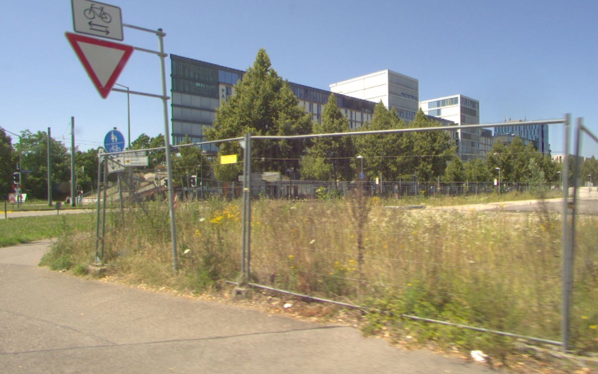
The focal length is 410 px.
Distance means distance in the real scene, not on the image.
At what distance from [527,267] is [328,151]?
41.9 meters

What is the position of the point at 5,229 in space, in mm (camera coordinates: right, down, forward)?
(-11198, 1546, 16528)

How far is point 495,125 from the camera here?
11.4 ft

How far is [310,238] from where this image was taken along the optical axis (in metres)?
4.99

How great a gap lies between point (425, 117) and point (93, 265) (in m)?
59.7

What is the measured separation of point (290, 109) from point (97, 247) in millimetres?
31210

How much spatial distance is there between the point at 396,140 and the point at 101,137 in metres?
44.2

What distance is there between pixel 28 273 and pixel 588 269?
8769mm

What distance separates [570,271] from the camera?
15.9 feet

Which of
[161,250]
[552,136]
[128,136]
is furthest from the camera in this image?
[128,136]

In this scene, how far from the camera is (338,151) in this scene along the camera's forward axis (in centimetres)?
4951

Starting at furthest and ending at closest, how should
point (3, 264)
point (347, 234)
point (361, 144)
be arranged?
point (361, 144)
point (3, 264)
point (347, 234)

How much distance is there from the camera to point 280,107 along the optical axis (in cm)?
3745

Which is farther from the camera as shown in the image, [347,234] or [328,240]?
[328,240]

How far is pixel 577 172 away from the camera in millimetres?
4891

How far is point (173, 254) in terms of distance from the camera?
21.0 feet

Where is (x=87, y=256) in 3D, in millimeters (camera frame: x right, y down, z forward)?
(-3626, 1159, 7313)

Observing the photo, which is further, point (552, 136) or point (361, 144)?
point (361, 144)

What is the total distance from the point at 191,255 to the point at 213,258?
31 centimetres

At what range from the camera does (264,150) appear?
3692 centimetres

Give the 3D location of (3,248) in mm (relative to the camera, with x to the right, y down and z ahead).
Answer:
(-8288, 1660, 12128)

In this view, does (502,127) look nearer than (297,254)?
Yes

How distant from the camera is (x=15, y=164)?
206 ft
